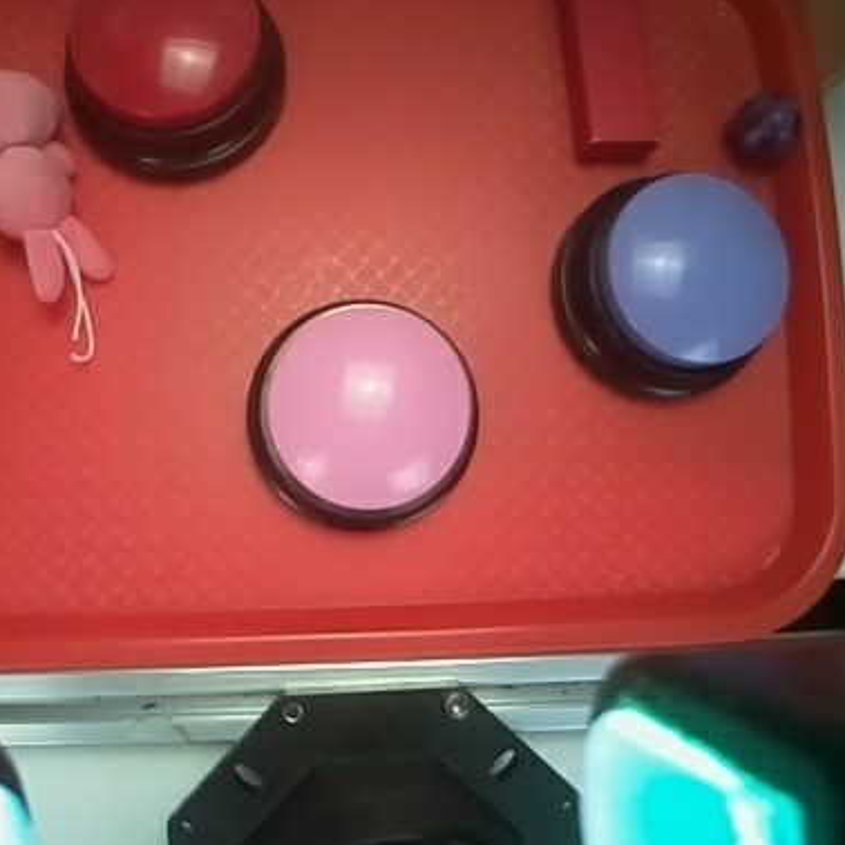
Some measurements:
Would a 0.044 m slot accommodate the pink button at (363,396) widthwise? no
